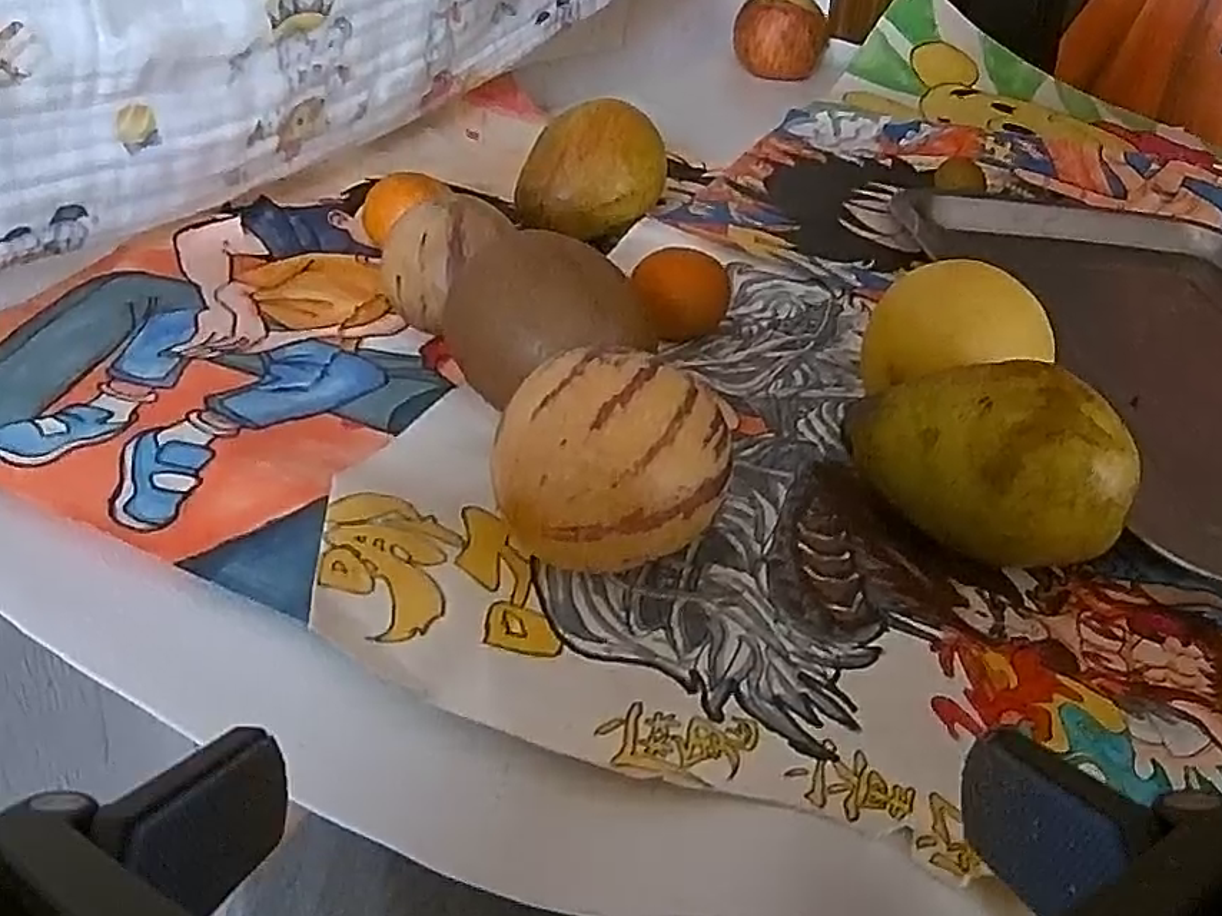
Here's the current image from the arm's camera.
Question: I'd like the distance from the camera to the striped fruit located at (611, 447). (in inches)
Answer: roughly 8.6 inches

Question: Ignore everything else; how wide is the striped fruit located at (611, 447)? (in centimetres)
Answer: roughly 5.1 centimetres

